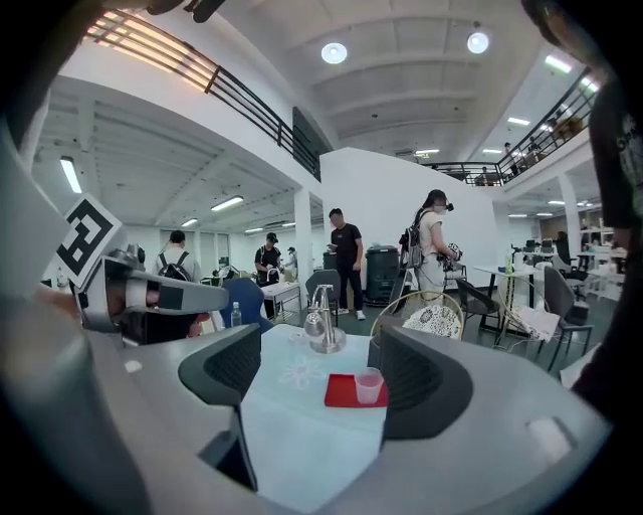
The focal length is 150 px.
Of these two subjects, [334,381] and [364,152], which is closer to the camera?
[334,381]

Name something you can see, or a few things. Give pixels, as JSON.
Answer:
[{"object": "cup", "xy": [369, 384]}]

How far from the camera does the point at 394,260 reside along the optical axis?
232.6 centimetres

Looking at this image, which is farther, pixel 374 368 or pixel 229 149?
pixel 229 149

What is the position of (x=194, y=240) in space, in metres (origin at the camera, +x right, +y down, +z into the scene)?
(-4.791, -0.488, 4.854)

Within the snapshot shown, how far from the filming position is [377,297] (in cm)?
236.9

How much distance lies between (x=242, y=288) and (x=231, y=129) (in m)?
1.852

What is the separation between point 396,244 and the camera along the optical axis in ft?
9.097

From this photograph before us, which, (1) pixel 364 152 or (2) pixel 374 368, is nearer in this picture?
(2) pixel 374 368

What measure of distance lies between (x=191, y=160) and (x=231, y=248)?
397.0 centimetres

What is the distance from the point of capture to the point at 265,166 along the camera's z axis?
6.667 ft

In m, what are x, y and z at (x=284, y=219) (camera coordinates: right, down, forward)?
(-1.219, -1.187, 5.186)

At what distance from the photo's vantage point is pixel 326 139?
4277 mm

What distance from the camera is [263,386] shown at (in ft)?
1.101

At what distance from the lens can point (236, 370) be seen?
6.0cm

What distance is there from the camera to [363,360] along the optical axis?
42.9 cm

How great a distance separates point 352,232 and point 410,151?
587.3 cm

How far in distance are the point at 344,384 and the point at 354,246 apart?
6.293 ft
